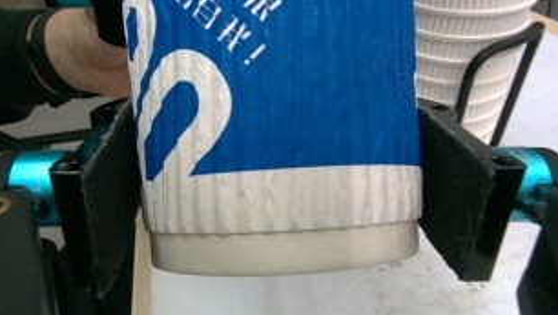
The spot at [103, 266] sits 8 cm from the camera.
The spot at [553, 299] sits 7 cm from the camera.
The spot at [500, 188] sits 8 cm from the camera.
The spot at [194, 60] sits 7 cm from the camera.
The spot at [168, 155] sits 7 cm from the camera.
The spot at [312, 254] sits 7 cm from the camera.
